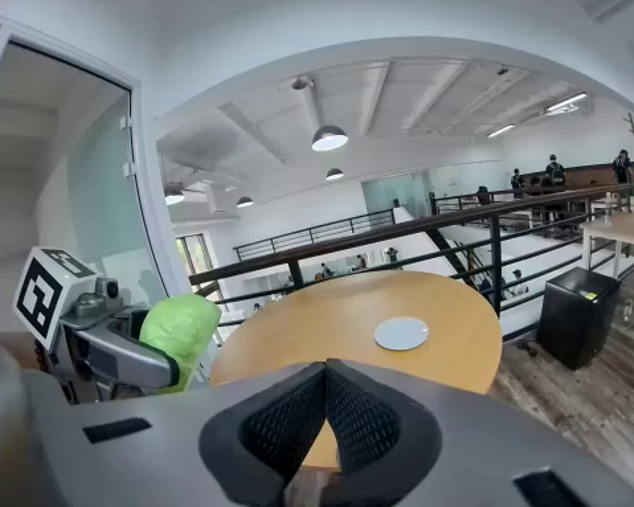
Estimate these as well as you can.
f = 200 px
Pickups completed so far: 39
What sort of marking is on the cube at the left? A black and white square marker pattern
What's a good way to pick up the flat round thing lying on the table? Grip it gently by the rim
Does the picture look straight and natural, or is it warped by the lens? Warped, like a wide-angle lens
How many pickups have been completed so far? 39 pickups
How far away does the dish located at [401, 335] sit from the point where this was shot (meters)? Approximately 0.52 m.
